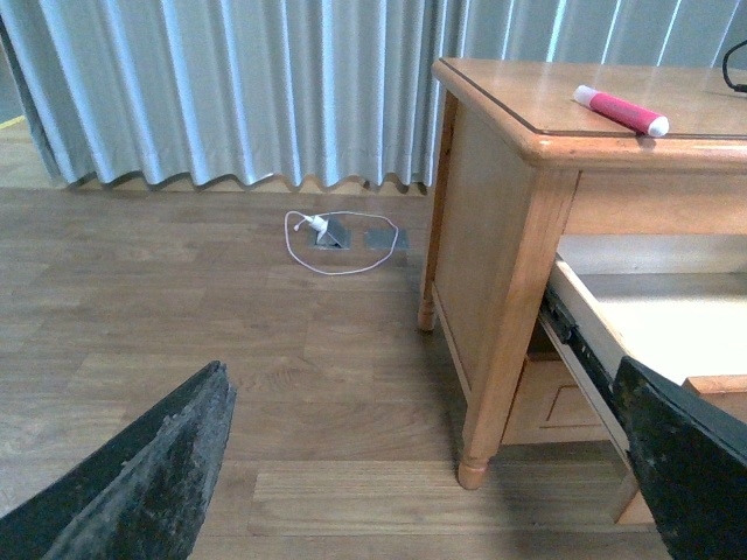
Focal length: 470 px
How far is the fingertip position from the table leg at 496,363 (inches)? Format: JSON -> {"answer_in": 17.0}
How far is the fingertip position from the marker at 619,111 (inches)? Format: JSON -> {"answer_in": 15.2}
